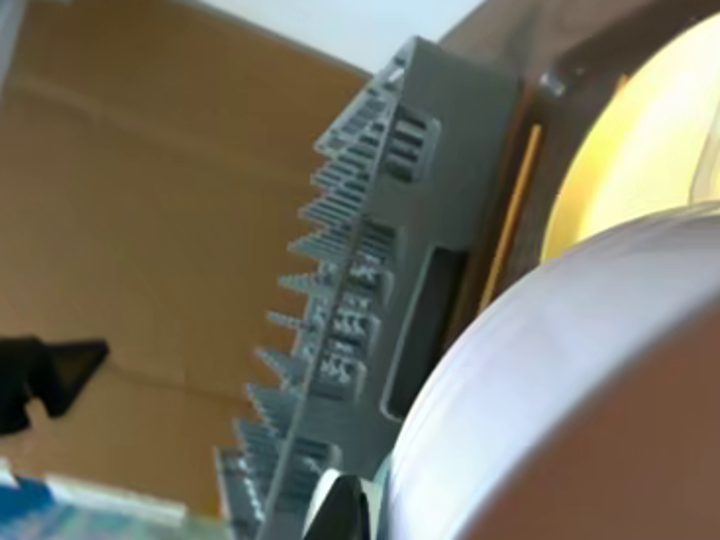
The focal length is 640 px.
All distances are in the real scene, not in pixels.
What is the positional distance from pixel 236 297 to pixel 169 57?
40.6 centimetres

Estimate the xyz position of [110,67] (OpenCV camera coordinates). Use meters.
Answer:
(-0.399, -0.323, 1.034)

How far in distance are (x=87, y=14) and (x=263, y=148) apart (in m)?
0.34

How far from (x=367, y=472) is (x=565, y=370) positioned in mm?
473

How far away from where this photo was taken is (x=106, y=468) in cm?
102.4

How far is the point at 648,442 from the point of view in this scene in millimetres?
103

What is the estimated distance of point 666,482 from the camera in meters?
0.10

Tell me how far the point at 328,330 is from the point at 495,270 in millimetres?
141

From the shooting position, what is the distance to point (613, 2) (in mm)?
444

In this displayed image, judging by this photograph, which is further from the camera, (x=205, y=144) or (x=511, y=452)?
(x=205, y=144)

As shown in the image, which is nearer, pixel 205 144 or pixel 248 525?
pixel 248 525

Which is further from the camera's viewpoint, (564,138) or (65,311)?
(65,311)

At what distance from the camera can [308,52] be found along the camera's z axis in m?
1.11

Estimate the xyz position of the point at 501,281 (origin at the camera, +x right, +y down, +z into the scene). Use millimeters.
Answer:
(102, 9, 459)

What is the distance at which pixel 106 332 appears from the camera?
1026 mm

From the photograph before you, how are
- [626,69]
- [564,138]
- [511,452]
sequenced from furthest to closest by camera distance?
[564,138]
[626,69]
[511,452]

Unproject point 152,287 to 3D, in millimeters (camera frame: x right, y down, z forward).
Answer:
(-338, 30, 1041)

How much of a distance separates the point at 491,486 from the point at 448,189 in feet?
1.62

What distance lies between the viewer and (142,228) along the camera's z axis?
40.92 inches

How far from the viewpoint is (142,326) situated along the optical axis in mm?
1037

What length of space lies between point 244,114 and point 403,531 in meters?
1.06

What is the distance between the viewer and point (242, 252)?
3.520 ft

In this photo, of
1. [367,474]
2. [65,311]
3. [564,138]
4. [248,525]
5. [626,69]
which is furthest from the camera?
[65,311]
